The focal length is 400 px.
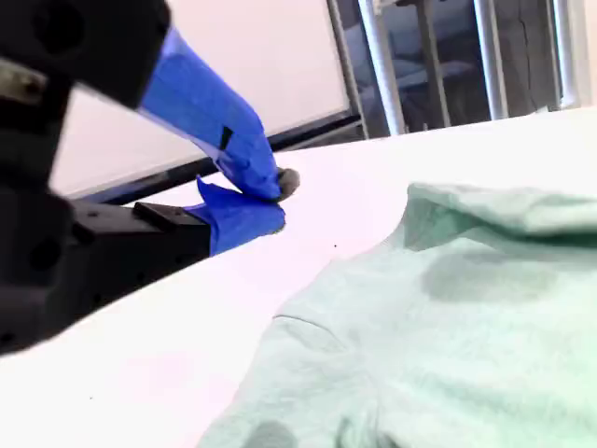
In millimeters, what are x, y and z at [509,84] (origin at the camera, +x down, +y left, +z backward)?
(-789, -1036, -2231)

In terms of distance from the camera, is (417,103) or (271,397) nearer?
(271,397)

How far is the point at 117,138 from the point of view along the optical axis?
2.908 feet

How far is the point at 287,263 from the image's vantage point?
249mm

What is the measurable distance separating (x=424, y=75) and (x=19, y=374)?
230.7cm

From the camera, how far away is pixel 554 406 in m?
0.10

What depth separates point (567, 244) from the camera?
0.17m

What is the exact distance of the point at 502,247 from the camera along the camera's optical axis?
18.0cm

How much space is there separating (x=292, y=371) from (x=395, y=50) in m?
2.30

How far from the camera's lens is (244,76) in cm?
106.9

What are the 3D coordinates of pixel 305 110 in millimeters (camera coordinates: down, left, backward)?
(-352, 43, -1220)

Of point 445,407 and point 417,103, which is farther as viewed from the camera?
point 417,103

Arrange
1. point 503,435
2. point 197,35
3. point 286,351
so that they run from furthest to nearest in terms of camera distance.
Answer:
point 197,35 > point 286,351 > point 503,435

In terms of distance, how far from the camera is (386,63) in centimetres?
214.4

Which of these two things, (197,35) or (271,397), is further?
(197,35)

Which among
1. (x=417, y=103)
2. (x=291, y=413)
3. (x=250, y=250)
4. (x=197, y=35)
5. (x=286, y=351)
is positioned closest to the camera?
(x=291, y=413)

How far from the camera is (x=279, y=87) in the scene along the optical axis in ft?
3.75

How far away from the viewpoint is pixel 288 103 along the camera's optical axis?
117.6 cm

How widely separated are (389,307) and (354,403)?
0.06 metres

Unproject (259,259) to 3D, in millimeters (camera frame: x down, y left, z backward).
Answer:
(32, 41, -272)

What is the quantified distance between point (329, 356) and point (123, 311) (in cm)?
16.5

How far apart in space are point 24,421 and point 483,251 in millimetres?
202

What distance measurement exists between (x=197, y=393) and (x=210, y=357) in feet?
0.07
